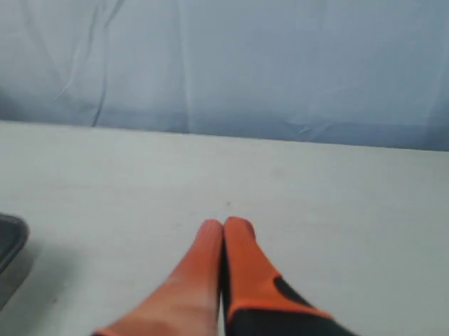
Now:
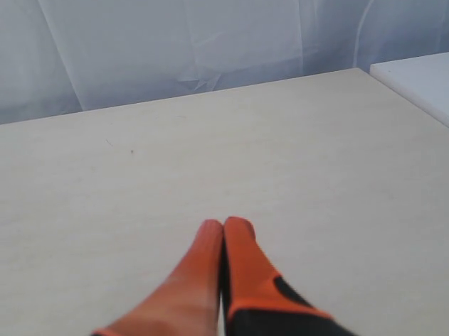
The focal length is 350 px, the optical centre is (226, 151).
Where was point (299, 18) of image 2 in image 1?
[434, 89]
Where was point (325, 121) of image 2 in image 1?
[434, 225]
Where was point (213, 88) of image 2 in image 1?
[318, 135]
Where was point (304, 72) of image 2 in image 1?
[421, 141]
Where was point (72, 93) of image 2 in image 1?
[185, 112]
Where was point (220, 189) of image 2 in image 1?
[309, 281]
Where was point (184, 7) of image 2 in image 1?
[313, 59]
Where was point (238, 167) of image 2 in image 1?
[331, 257]
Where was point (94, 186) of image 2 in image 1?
[193, 233]
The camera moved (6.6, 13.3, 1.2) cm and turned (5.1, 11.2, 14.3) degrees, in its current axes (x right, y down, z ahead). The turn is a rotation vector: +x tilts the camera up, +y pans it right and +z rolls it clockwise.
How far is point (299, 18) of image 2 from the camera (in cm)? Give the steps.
Match in image 1: (434, 89)
Lens distortion: small
With the camera's turn undone = (434, 89) rotated by (-5.1, -11.2, -14.3) degrees = (333, 88)
Parallax in y = 88 - 18 = 70 px
Pixels from centre = 88 - 151 = -63 px
Depth = (focal length * move down - pixels from centre * move ahead) / parallax = (350 * 13.3 - (-63) * 1.2) / 70 = (4655 - (-75.6)) / 70 = 4730.6 / 70 = 67.6 cm
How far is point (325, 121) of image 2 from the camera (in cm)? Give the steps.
Match in image 1: (434, 225)
Lens distortion: small
With the camera's turn undone = (434, 225) rotated by (-5.1, -11.2, -14.3) degrees = (367, 208)
Parallax in y = 208 - 121 = 87 px
Pixels from centre = 208 - 151 = 57 px
Depth = (focal length * move down - pixels from centre * move ahead) / parallax = (350 * 13.3 - 57 * 1.2) / 87 = (4655 - 68.4) / 87 = 4586.6 / 87 = 52.7 cm
